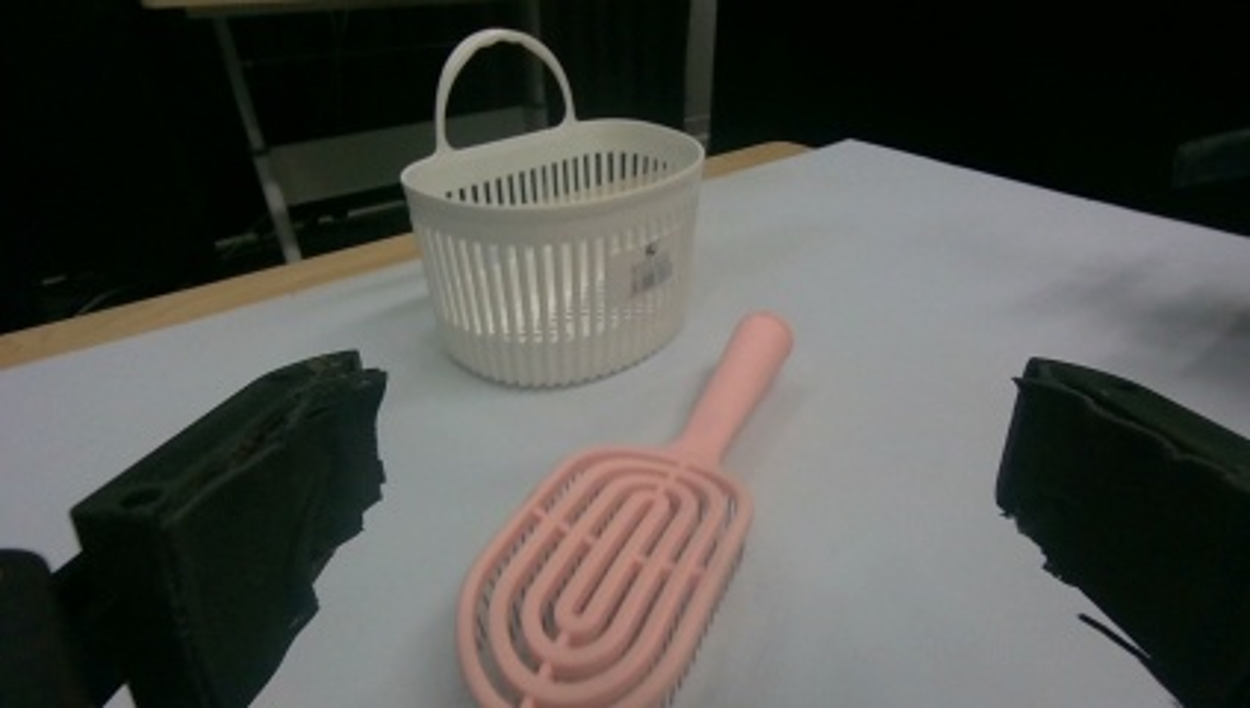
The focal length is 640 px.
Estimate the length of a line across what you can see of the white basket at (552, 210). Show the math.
Physical size ~ 14.2 cm
Edges: (408, 195), (695, 228)
Apparent size = sqrt((695 - 408)**2 + (228 - 195)**2) = 289 px
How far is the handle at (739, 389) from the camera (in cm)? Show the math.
Physical size ~ 2.3 cm
Edges: (713, 375), (757, 399)
Apparent size = sqrt((757 - 713)**2 + (399 - 375)**2) = 50 px
Depth = focal length * physical size / apparent size = 640 * 2.3 / 50 = 29.4 cm
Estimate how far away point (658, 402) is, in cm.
32.4
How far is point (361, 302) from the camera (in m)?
0.414
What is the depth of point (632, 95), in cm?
214.4
